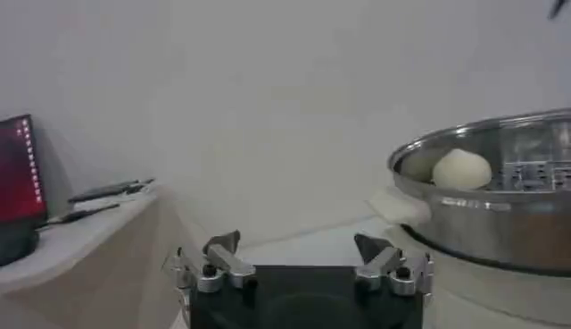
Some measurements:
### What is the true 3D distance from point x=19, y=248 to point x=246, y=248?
44.3 cm

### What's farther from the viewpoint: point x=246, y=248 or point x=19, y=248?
point x=246, y=248

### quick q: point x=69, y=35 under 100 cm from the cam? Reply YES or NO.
YES

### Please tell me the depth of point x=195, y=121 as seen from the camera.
69.1 cm

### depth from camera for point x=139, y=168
72.9 cm

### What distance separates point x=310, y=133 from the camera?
68.2 cm

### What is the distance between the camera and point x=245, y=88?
66.5 cm

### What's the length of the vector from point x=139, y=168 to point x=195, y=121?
19.2 cm

